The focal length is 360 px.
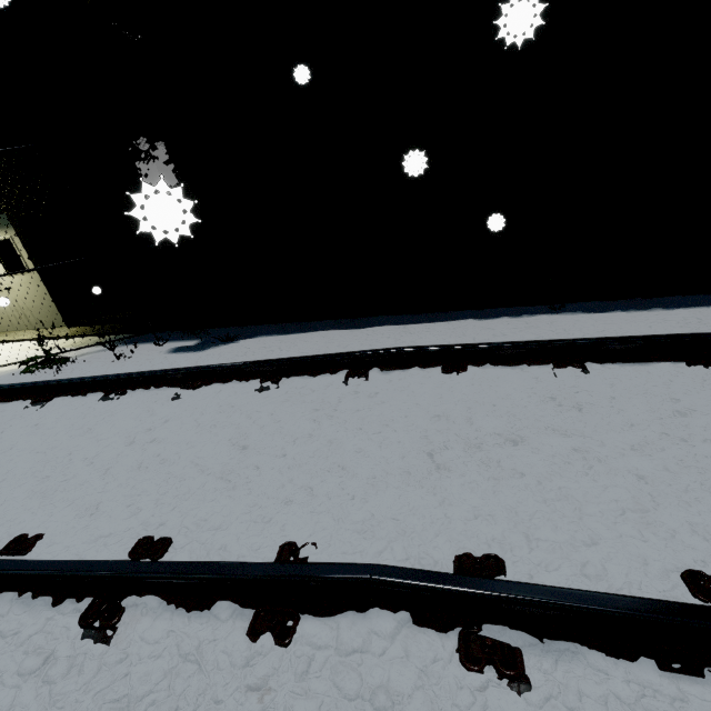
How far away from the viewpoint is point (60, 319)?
8172mm

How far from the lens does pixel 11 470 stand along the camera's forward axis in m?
2.74

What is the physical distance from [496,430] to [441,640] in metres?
1.31

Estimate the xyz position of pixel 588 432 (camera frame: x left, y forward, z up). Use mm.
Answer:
(-1436, 2193, -476)

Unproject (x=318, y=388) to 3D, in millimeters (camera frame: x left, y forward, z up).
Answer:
(333, 3186, -294)

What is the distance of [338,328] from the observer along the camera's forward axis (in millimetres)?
5168

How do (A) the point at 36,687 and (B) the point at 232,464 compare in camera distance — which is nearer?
(A) the point at 36,687

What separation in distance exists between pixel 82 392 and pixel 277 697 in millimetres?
3831

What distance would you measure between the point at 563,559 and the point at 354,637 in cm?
91

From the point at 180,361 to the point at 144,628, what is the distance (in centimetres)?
320

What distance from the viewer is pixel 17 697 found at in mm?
1376

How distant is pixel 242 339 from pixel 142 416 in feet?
7.77

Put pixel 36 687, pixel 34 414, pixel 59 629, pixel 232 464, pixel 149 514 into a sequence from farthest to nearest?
1. pixel 34 414
2. pixel 232 464
3. pixel 149 514
4. pixel 59 629
5. pixel 36 687

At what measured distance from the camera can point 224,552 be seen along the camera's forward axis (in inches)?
69.9

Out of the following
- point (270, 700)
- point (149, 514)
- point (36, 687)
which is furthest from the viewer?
point (149, 514)

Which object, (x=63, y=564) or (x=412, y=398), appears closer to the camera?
(x=63, y=564)

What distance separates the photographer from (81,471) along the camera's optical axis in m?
2.61

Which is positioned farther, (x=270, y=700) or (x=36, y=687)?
(x=36, y=687)

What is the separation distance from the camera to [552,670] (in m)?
1.18

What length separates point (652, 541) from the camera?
1.51 metres

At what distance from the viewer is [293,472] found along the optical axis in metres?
2.25

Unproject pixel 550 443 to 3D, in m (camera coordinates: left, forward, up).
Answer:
(-1.17, 2.13, -0.53)

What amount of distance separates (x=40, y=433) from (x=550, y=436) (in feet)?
13.9
